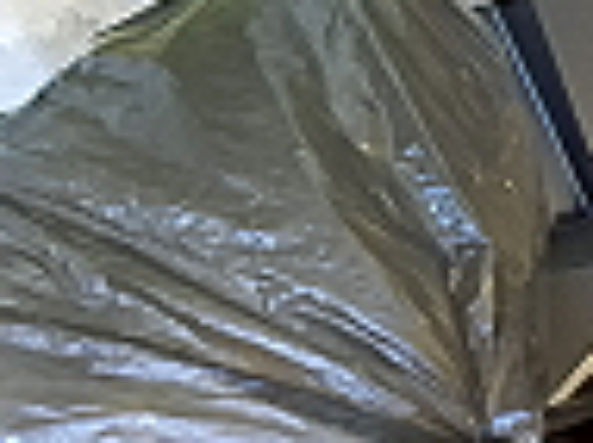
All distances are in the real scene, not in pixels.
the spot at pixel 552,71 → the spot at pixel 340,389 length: 42 centimeters
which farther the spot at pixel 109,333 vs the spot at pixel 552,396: the spot at pixel 552,396
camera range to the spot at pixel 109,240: 17 centimeters
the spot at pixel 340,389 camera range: 14 centimeters
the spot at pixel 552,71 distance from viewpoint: 46 centimeters
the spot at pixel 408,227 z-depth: 16 centimeters
